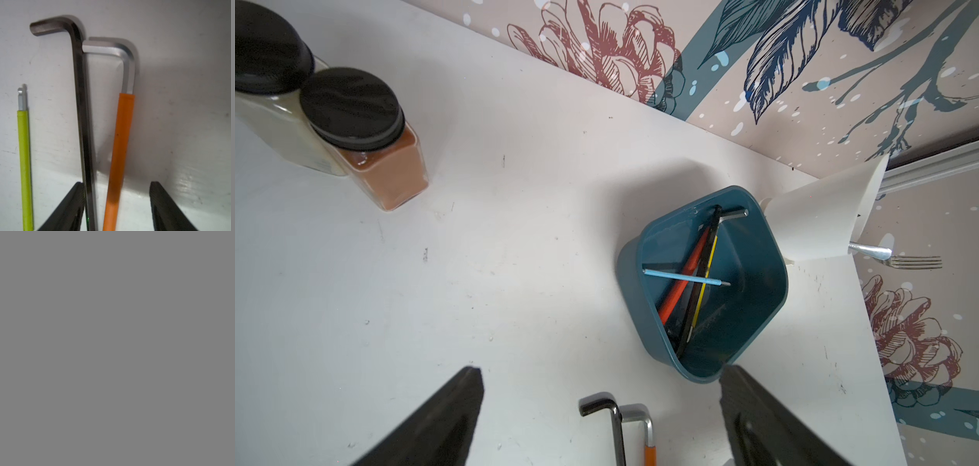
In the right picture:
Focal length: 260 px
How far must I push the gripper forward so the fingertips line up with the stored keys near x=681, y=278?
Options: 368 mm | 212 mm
212 mm
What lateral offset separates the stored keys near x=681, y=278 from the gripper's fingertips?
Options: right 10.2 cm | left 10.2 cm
right 10.2 cm
